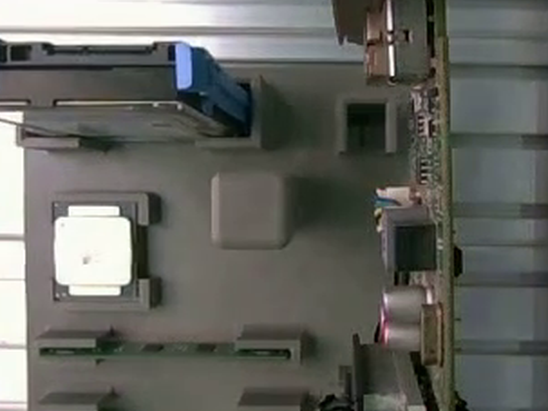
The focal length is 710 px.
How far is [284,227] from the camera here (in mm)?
268

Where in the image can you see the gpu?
(431,223)

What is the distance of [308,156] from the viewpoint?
40.5cm

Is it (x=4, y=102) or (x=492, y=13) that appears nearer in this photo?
(x=4, y=102)

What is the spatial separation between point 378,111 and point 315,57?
0.063 metres

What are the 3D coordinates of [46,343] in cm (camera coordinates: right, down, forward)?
(-12.2, 7.4, 40.0)

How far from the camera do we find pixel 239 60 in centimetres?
41.6

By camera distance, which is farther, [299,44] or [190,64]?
[299,44]

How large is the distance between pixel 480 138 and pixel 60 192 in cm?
24.0

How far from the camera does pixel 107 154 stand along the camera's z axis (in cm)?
41.7

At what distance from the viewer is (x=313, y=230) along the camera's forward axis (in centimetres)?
40.6

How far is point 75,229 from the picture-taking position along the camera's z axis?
0.405 metres

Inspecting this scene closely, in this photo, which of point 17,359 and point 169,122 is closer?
point 169,122

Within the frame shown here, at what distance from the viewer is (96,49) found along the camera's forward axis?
26.6 centimetres

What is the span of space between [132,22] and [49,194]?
109mm

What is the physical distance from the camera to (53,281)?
0.410 m

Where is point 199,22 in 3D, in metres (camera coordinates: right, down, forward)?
(-0.041, -0.105, 0.417)

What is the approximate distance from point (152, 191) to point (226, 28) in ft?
0.335
